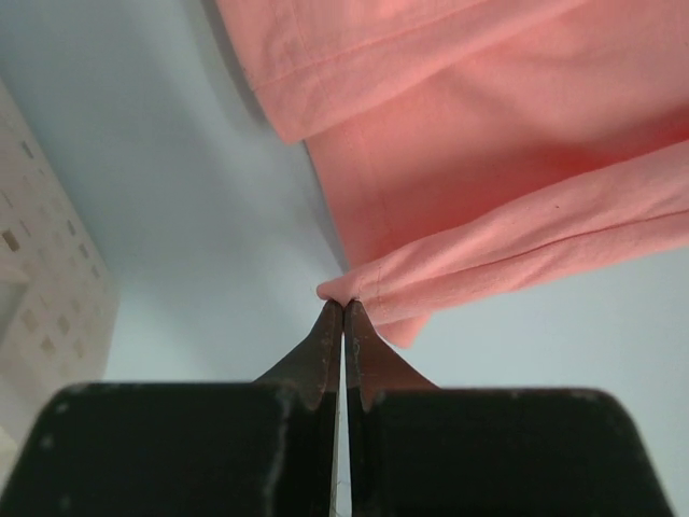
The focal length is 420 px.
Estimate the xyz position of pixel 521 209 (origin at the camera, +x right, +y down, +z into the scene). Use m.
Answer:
(0.071, -0.019, 0.168)

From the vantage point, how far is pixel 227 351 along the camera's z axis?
0.739 feet

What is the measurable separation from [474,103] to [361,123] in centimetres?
4.7

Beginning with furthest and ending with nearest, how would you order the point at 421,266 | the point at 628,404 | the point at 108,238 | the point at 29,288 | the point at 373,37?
the point at 628,404 → the point at 108,238 → the point at 421,266 → the point at 373,37 → the point at 29,288

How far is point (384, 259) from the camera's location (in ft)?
0.562

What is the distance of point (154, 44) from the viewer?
15.9 cm

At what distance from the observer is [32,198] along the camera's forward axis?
0.142 metres

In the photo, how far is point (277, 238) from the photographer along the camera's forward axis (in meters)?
0.198

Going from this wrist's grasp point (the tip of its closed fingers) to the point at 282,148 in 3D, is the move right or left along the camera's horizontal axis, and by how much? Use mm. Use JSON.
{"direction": "left", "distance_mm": 25}

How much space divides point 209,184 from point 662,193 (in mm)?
189

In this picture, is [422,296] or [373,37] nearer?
[373,37]

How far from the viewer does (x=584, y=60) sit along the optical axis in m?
0.164

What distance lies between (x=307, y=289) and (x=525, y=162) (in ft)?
0.384

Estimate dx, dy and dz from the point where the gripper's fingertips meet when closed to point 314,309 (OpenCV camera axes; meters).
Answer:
(-0.014, 0.010, 0.067)

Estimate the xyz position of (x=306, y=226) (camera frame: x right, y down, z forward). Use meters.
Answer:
(-0.019, -0.014, 0.196)

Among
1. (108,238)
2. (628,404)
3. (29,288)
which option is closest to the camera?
(29,288)

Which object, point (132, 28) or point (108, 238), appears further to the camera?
point (108, 238)

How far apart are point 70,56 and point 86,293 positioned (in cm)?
9.1

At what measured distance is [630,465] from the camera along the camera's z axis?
0.098ft

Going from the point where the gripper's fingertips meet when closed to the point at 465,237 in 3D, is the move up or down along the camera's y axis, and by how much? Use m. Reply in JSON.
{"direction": "up", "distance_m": 0.025}

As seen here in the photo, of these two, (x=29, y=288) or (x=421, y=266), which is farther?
(x=421, y=266)

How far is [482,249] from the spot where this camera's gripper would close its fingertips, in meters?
0.067

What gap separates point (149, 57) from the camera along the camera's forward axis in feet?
0.529

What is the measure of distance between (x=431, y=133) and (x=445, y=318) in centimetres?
9.6

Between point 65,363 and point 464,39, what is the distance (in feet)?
0.580

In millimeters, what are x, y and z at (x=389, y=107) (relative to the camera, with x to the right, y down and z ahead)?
(18, -61, 171)

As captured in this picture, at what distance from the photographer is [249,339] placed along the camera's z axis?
0.223 m
